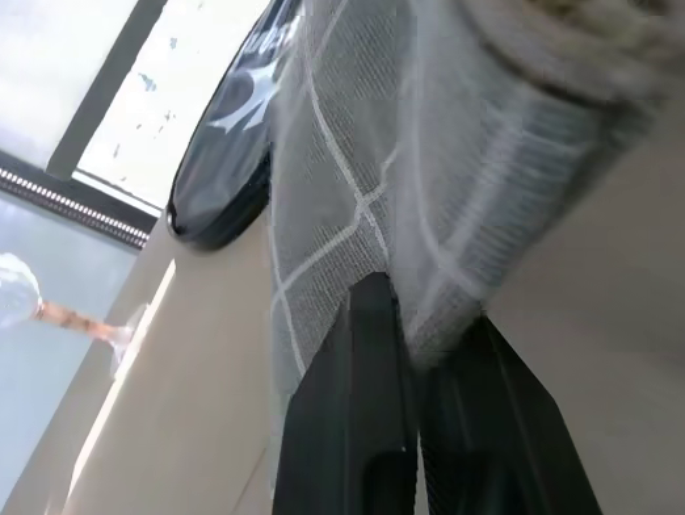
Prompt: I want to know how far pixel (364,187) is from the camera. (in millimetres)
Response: 109 millimeters

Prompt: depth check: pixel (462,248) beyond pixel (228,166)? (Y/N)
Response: N

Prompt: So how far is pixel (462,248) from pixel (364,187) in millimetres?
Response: 49 millimeters

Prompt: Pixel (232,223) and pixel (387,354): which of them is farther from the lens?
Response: pixel (232,223)

